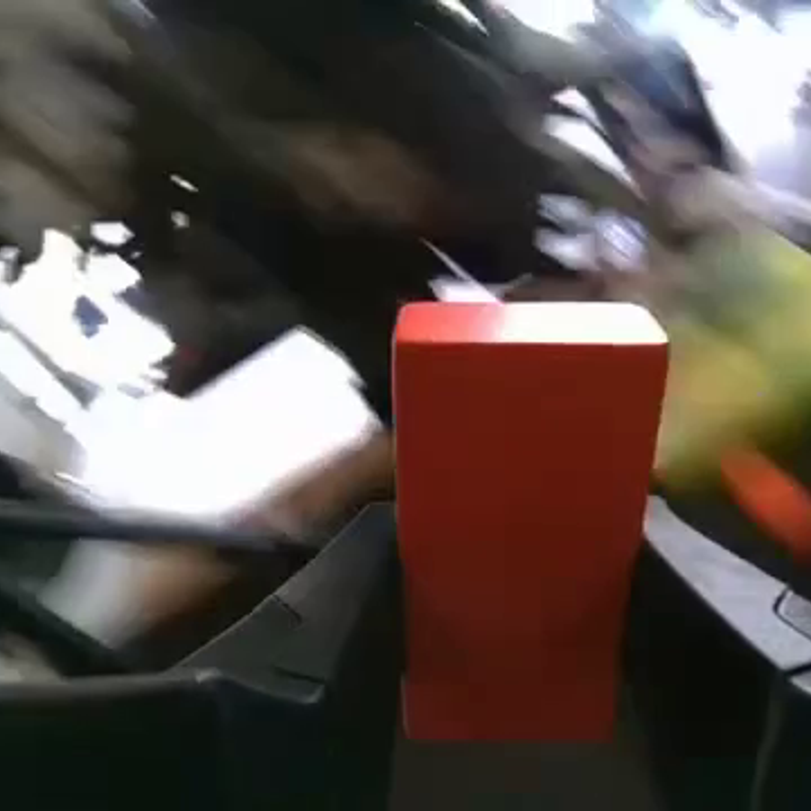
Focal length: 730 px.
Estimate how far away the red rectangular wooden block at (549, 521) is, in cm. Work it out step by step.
Actual size ≈ 3.0 cm
Endpoints: (399, 521), (643, 521)
Apparent size = 643 - 399 = 244 px
Distance = focal length * actual size / apparent size = 730 * 3.0 / 244 = 9.0 cm
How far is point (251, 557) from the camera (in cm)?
61.3
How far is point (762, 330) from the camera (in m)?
0.560
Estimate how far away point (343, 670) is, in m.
0.064
